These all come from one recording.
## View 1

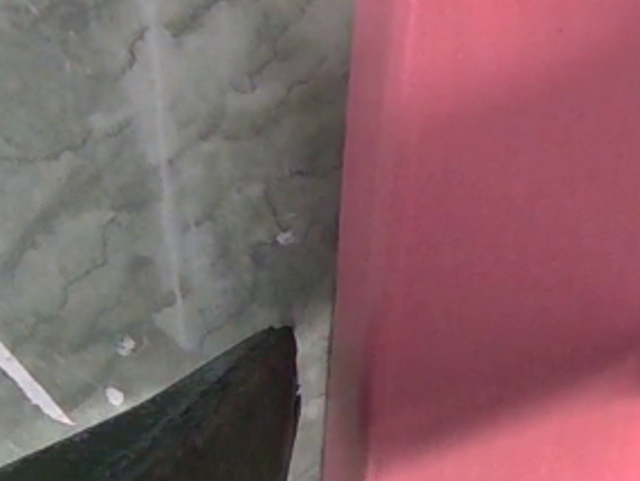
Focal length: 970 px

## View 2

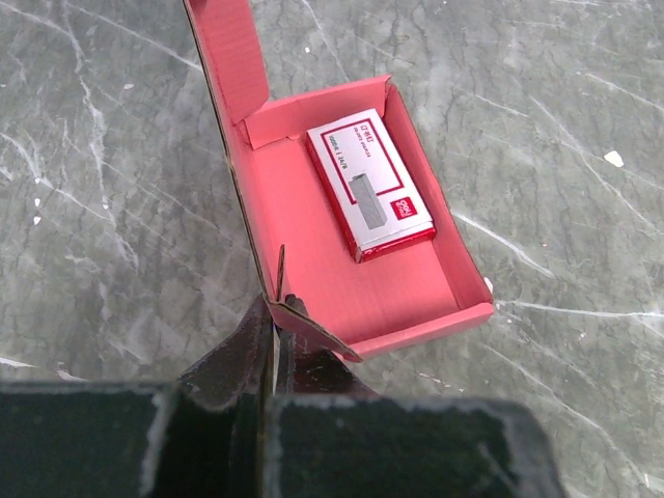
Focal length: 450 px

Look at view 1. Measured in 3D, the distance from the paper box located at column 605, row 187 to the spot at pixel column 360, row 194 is 0.03 m.
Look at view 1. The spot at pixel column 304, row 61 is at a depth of 0.14 m.
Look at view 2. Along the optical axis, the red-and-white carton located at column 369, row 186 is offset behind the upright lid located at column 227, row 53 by 0.04 m.
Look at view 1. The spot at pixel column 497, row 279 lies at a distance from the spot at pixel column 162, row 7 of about 0.06 m.
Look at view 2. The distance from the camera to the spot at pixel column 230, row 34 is 0.17 m.
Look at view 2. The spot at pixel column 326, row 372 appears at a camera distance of 0.08 m.
